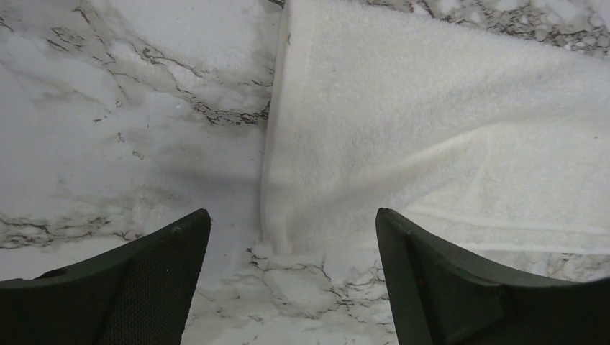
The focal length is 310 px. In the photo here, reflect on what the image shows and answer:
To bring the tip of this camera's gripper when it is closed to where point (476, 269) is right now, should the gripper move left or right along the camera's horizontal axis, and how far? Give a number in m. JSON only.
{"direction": "right", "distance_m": 0.049}

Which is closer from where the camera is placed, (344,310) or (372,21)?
(372,21)

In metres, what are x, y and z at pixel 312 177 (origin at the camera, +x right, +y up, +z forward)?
(0.003, -0.001, 0.202)

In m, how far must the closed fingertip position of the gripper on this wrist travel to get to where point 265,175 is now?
0.052

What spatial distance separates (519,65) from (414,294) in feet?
0.691

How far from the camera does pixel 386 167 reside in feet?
0.705

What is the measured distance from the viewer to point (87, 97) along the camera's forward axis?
15.9 centimetres

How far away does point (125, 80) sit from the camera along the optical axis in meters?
0.162

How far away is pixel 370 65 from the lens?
0.642 feet

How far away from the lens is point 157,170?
0.578 feet

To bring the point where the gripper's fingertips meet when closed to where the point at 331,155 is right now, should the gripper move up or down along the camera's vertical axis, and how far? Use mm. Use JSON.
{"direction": "up", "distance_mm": 32}

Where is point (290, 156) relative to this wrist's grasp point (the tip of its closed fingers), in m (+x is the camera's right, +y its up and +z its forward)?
(-0.004, 0.031, 0.046)

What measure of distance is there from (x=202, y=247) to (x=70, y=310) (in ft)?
0.252

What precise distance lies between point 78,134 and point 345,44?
0.157 meters

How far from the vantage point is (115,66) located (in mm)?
160

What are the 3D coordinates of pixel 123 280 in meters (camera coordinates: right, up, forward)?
(-0.047, -0.026, 0.078)

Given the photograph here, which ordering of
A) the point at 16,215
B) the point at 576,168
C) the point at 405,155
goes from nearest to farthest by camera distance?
the point at 16,215, the point at 405,155, the point at 576,168

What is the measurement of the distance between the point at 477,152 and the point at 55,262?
283 mm

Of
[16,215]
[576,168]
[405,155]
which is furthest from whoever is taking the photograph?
[576,168]

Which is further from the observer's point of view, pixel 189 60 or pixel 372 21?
pixel 372 21

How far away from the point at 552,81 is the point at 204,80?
0.833 ft

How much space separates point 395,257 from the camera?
0.120 m

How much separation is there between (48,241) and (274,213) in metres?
0.126

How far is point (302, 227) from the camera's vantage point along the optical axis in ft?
0.683

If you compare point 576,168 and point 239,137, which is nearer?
point 239,137

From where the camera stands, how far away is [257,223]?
0.653ft

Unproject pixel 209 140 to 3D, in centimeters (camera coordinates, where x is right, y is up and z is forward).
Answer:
(-5.7, 2.1, 18.0)
